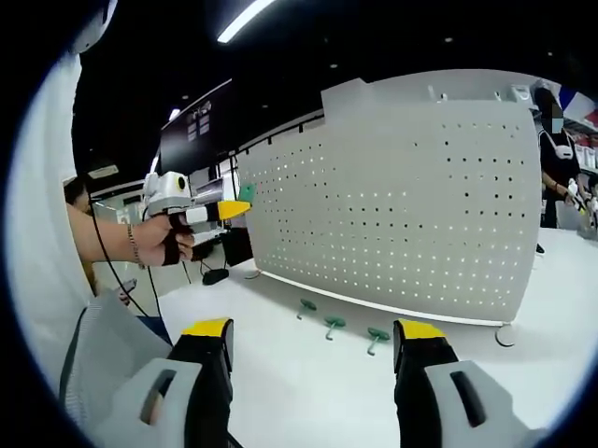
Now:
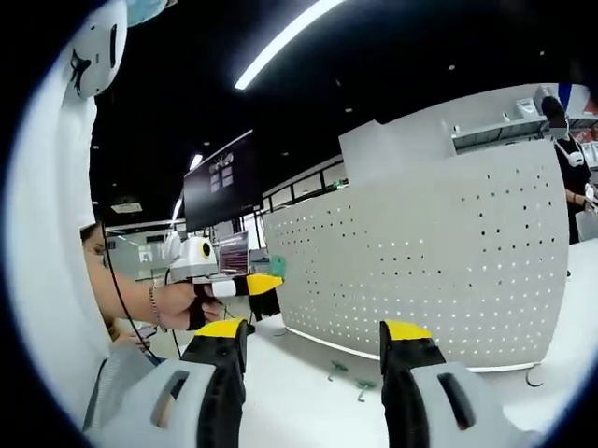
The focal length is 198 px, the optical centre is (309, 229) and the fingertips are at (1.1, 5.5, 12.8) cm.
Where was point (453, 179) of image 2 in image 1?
[430, 126]
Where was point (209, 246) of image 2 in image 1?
[184, 181]
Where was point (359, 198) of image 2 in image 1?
[332, 137]
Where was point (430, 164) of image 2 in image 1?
[408, 110]
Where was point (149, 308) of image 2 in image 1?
[128, 246]
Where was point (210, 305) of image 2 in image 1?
[184, 236]
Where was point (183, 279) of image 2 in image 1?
[159, 212]
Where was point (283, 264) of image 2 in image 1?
[252, 191]
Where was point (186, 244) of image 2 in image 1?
[162, 179]
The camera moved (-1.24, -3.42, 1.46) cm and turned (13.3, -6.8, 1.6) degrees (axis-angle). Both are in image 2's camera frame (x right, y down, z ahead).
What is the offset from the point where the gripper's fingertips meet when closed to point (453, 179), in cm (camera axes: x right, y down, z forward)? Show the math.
Match in image 1: (430, 126)
Lens distortion: too large to triangulate
Estimated depth ≈ 22.7 cm
Right of the camera ≈ 21.0 cm
Down from the camera ≈ -7.3 cm
From the fingertips = (right, down, depth) - fingertips = (21.0, -7.3, 22.7) - (1.1, 5.5, 12.8) = (19.9, -12.8, 9.9) cm
Between the fingers? no
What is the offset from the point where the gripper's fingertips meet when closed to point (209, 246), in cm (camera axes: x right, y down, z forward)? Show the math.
Match in image 1: (184, 181)
Lens distortion: too large to triangulate
Estimated depth ≈ 29.7 cm
Right of the camera ≈ -16.6 cm
Down from the camera ≈ 2.9 cm
From the fingertips = (right, down, depth) - fingertips = (-16.6, 2.9, 29.7) - (1.1, 5.5, 12.8) = (-17.7, -2.6, 16.9) cm
Between the fingers? no
